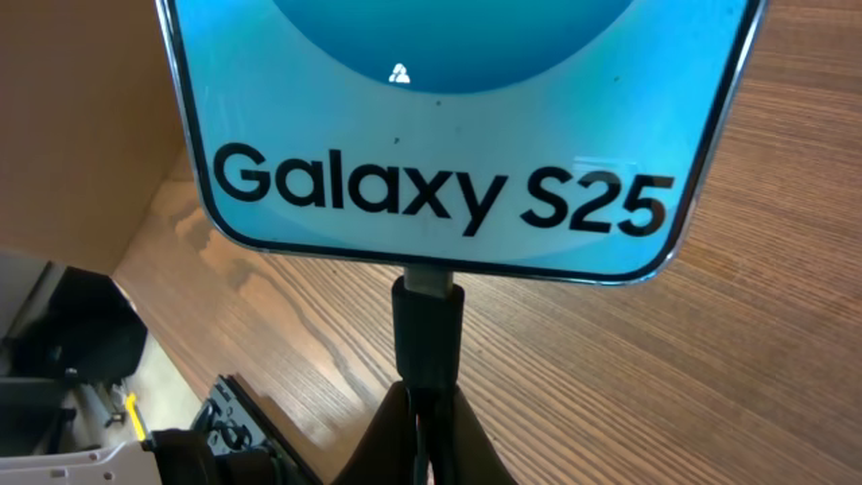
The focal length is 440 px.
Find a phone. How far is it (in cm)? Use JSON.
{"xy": [459, 135], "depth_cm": 6.3}
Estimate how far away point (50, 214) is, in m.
0.665
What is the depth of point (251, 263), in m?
0.587
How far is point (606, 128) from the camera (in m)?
0.060
